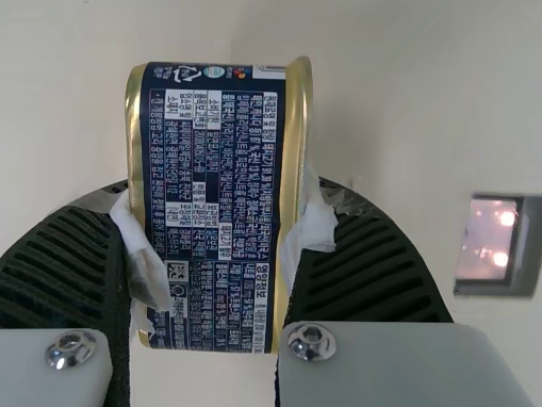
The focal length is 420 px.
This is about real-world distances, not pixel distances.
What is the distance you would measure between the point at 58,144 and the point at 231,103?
122mm

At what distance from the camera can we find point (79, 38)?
17.3 centimetres

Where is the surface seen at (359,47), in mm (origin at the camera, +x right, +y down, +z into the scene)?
(41, -72, 193)

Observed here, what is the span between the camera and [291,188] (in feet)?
0.336

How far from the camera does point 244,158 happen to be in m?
0.101

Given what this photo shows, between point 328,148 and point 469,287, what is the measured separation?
116 millimetres

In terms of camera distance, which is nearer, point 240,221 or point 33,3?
point 240,221

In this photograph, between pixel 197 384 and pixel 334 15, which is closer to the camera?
pixel 334 15

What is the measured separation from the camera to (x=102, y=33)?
6.83 inches

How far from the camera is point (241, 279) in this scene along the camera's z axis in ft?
0.364

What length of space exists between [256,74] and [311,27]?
10.4 cm

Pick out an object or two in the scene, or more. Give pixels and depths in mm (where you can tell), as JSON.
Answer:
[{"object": "can", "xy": [217, 205], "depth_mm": 104}, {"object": "scanner window", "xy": [488, 241]}]

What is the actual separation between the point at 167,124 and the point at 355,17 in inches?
5.04

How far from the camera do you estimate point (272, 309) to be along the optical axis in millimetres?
114

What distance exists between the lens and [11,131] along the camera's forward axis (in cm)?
17.8

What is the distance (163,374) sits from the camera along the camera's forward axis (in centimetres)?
22.4

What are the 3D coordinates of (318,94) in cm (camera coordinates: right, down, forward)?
(2.2, -5.1, 19.6)

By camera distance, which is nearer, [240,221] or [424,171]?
[240,221]
